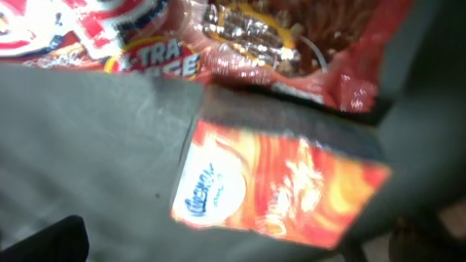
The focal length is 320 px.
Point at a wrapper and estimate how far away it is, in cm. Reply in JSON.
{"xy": [286, 170], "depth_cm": 11.2}
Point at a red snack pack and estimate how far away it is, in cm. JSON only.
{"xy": [277, 19], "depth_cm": 9.6}
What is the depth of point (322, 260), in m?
0.160
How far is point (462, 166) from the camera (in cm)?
13.8
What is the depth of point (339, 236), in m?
0.129
